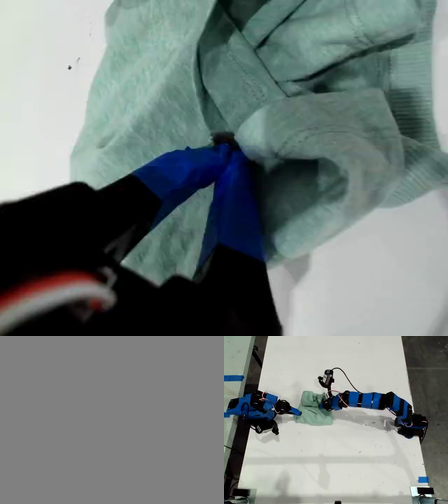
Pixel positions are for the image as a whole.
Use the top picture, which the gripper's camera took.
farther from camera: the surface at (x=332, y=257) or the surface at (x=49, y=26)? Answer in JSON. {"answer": "surface at (x=49, y=26)"}
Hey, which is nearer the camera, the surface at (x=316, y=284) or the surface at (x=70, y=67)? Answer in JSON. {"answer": "surface at (x=316, y=284)"}
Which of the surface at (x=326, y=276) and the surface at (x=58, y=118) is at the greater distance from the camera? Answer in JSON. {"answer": "surface at (x=58, y=118)"}
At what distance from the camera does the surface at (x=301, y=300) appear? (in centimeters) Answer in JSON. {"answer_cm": 19.4}
